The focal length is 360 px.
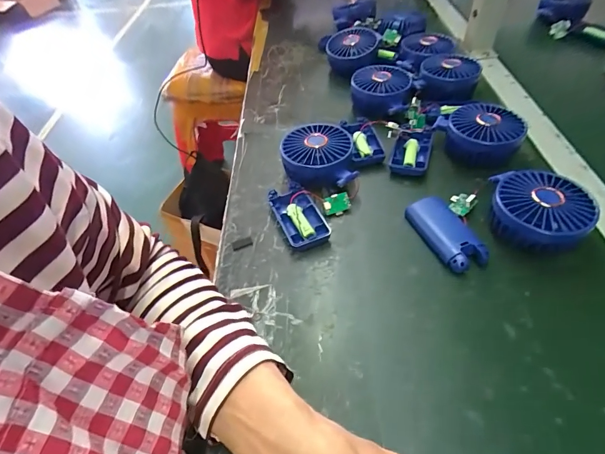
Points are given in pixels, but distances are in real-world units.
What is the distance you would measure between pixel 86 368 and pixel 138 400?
0.114ft

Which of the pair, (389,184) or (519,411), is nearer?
(519,411)

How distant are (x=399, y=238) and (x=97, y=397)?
0.305m

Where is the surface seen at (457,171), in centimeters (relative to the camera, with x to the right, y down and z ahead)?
(19.0, -6.8, 44.1)

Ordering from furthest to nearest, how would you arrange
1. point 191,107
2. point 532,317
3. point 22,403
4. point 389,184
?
point 191,107, point 389,184, point 532,317, point 22,403

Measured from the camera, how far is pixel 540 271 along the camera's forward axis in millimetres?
342

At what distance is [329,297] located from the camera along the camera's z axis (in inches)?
13.80

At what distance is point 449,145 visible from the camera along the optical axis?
17.75 inches

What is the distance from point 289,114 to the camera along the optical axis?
540 mm

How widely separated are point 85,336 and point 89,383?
22 millimetres

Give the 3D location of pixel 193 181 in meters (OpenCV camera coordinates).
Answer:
(-0.313, -0.130, 1.033)

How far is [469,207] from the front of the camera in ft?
1.296

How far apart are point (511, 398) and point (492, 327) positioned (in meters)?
0.057

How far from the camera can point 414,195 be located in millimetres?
420

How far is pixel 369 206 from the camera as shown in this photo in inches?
16.67

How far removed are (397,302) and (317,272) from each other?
0.083 m

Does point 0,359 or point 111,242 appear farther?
point 111,242

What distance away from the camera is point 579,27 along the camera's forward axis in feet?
2.212

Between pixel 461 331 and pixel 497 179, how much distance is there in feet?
0.581

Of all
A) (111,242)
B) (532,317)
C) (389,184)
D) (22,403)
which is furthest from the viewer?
(389,184)

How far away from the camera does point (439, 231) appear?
0.372 m

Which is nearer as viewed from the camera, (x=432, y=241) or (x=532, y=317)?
(x=532, y=317)

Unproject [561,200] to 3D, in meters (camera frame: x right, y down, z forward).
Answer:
(0.247, -0.025, 0.343)
